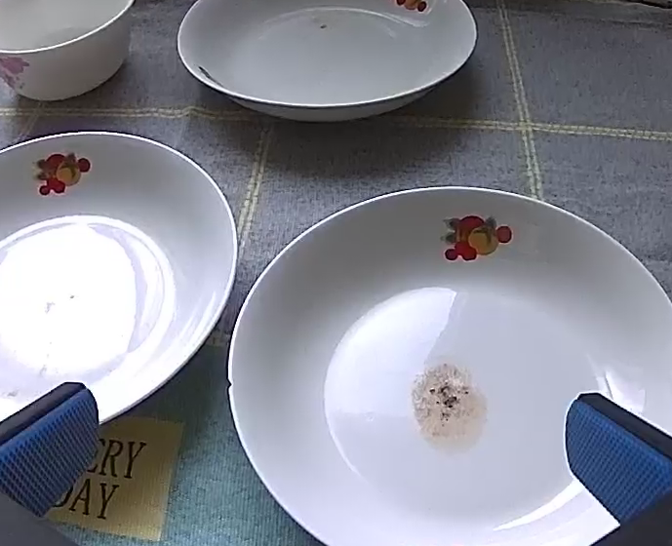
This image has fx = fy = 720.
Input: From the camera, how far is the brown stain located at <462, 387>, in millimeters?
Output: 287 mm
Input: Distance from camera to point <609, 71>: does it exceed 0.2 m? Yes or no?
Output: yes
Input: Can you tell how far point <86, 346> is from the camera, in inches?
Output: 11.9 in
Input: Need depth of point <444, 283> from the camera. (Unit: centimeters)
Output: 32.0 cm
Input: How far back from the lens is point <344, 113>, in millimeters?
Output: 372 mm
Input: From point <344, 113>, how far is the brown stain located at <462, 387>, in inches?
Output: 6.4 in
